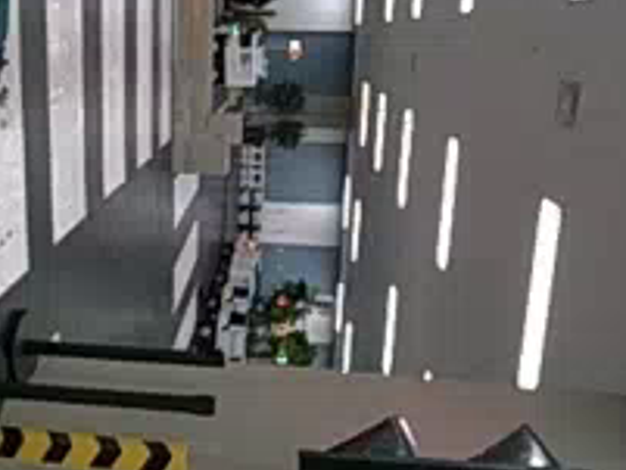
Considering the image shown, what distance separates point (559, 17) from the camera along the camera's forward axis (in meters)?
4.227

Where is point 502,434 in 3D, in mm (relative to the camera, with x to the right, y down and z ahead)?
(712, 768, 2866)

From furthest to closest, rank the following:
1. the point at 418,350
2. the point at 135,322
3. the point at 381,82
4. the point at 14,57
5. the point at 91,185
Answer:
the point at 381,82 > the point at 418,350 > the point at 135,322 > the point at 91,185 > the point at 14,57

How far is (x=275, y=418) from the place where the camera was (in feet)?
9.174

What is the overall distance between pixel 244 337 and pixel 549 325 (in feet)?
20.169

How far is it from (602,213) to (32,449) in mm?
2901

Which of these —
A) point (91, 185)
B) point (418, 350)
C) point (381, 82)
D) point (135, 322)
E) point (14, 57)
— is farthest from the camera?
point (381, 82)

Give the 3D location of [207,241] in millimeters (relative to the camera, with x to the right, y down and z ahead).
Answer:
(-1559, 94, 9814)

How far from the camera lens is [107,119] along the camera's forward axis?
394.3 centimetres

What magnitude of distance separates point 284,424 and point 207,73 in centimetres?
499.5

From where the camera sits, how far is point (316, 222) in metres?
11.510

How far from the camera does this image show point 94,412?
8.565 ft

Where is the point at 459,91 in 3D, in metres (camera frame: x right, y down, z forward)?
(1.289, -1.306, 6.371)

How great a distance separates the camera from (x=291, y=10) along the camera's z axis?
1096.9 cm

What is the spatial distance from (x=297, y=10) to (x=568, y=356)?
8.351m

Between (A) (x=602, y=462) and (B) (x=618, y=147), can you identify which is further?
(B) (x=618, y=147)

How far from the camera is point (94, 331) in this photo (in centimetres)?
399.5

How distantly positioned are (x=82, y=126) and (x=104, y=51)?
0.596m

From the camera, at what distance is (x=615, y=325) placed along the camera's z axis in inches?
138.64

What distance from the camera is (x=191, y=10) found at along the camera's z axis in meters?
6.616

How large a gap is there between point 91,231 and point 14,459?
1.634m

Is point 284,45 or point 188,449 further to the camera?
point 284,45

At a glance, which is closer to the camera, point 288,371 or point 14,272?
point 14,272
